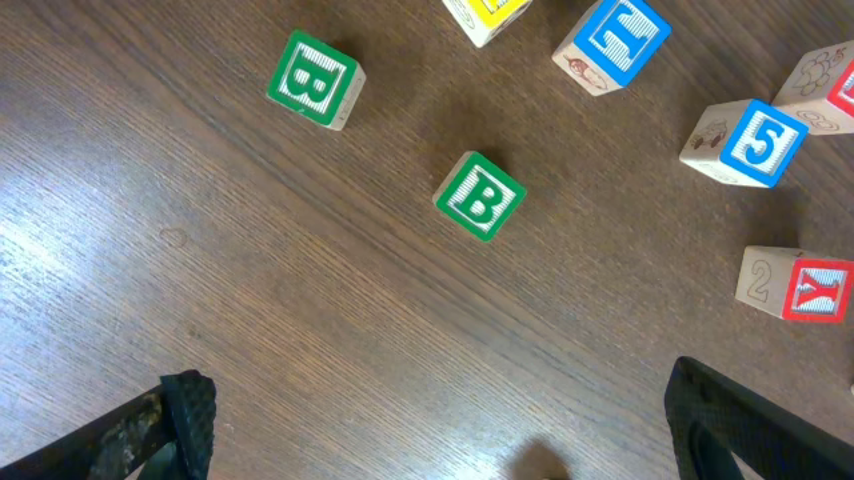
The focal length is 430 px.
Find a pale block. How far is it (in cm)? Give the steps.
Location: (817, 92)
Endpoints: (813, 52), (813, 134)
Size in pixels = 134 - 52 = 82 px
Physical size ≈ 3.8 cm
Distance = focal length × physical size / size in pixels = 430 × 3.8 / 82 = 19.9 cm
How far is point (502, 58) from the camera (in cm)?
21.0
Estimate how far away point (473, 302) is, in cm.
23.3
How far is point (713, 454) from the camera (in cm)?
7.8
